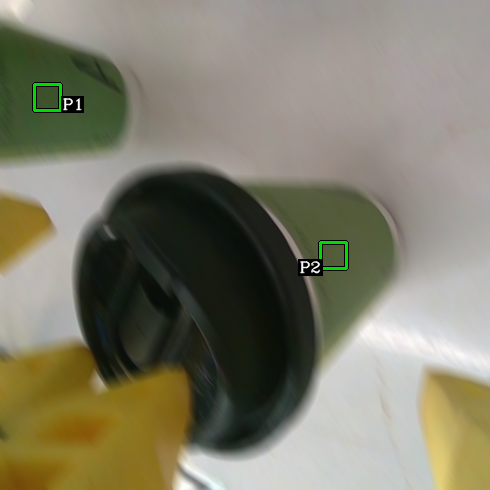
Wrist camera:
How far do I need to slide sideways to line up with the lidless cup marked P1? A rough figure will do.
138 millimeters left

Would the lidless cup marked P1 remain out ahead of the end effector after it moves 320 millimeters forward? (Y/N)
N

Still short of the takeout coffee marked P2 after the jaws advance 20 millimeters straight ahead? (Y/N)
Y

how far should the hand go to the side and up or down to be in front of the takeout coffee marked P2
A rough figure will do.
8 millimeters right / 14 millimeters up

